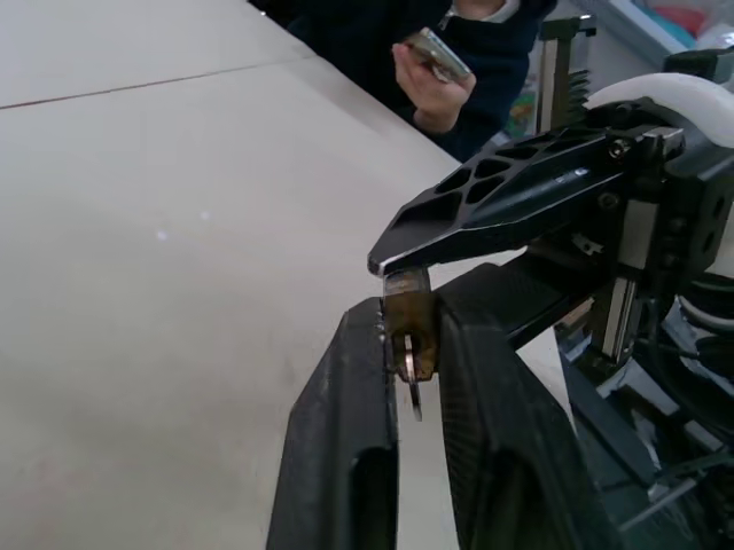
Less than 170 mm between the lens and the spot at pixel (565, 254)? yes
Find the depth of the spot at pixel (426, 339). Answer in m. Somewhere near 0.091 m.
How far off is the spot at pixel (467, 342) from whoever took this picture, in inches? Its depth is about 2.9 in.
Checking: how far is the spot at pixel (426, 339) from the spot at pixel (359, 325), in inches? That's roughly 0.7 in.
